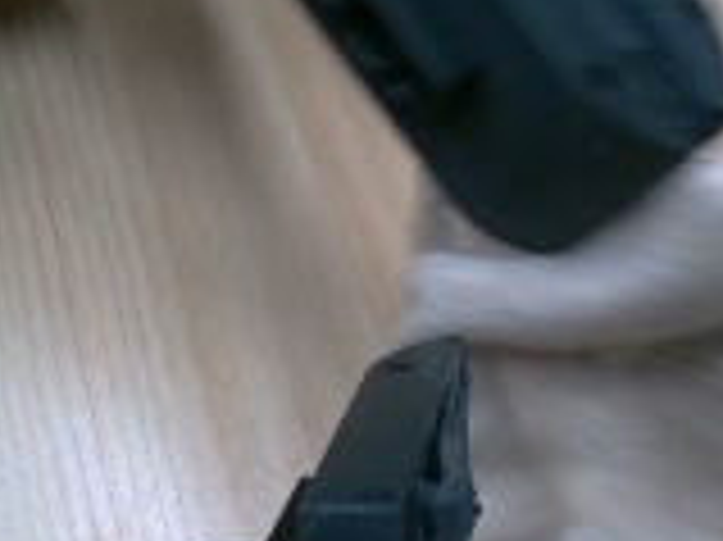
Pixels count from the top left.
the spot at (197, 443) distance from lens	0.142 m
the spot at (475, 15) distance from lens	0.085 m
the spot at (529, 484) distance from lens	0.099 m
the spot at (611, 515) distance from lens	0.096 m
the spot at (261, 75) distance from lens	0.183 m
